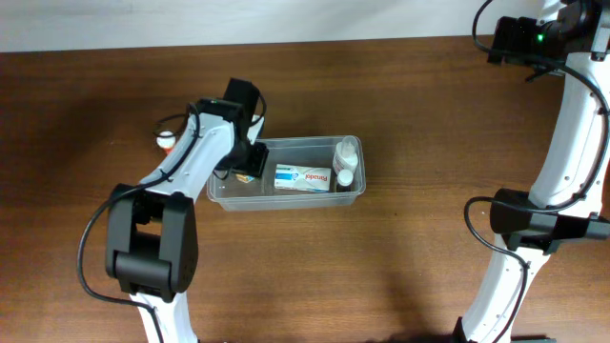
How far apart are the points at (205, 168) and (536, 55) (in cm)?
48.0
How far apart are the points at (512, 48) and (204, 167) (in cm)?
46.7
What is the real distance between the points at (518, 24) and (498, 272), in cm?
35.4
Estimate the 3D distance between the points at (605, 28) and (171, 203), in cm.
49.5
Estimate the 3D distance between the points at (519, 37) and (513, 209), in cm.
25.5
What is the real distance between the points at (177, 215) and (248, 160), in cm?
34.8
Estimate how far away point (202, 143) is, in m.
0.583
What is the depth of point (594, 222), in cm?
49.2
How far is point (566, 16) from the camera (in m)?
0.480
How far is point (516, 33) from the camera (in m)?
0.623
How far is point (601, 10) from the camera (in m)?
0.442
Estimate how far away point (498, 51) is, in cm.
65.3
